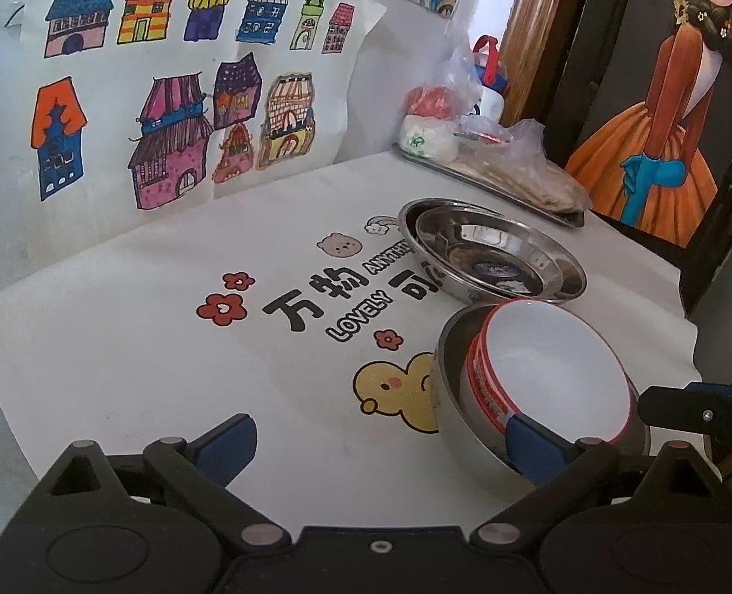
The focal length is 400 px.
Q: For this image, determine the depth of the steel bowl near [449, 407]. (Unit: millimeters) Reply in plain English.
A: The steel bowl near [449, 407] has a depth from the camera of 154 millimeters.
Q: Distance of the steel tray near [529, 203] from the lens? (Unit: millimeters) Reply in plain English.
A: The z-distance from the camera to the steel tray near [529, 203] is 513 millimeters.
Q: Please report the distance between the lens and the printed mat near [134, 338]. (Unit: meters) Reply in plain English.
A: The depth of the printed mat near [134, 338] is 0.206 meters.
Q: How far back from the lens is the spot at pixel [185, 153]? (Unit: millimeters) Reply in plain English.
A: In camera coordinates, the spot at pixel [185, 153] has a depth of 303 millimeters.
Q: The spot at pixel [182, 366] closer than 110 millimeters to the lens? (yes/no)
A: no
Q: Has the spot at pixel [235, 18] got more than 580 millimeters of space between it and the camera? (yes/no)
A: no
